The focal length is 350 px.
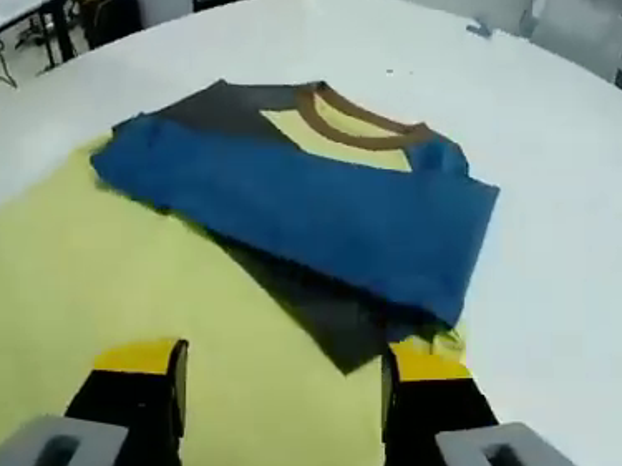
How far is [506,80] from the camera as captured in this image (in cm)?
48.3

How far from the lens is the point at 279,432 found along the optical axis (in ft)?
0.514

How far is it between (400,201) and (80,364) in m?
0.243

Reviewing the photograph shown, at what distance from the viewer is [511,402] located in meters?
0.169

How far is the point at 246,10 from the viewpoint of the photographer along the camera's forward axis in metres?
0.640

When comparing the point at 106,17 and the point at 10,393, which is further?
the point at 106,17

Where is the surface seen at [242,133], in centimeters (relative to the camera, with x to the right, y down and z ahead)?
(-6.2, -9.1, 30.8)

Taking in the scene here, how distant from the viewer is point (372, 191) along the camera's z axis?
26.3cm

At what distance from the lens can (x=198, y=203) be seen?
24.2 cm

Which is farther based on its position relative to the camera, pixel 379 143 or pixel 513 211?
pixel 379 143

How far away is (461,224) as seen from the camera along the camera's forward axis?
247 millimetres

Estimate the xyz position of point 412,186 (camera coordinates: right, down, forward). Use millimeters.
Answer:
(81, -35, 271)

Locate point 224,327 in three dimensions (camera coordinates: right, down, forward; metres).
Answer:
(-0.048, 0.055, 0.192)

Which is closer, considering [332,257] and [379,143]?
[332,257]

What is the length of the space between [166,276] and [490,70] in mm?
583

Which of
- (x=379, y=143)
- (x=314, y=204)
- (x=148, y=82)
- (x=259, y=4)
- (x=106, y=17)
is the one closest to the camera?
(x=314, y=204)

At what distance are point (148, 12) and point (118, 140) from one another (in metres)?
2.401

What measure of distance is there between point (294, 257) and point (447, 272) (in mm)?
98

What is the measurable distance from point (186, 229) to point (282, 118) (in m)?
0.161

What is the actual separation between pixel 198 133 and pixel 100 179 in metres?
0.100

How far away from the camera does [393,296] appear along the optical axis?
0.193 meters

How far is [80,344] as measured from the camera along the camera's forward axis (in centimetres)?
17.0

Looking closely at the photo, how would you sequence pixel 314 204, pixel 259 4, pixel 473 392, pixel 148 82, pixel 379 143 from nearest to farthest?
pixel 473 392, pixel 314 204, pixel 379 143, pixel 148 82, pixel 259 4
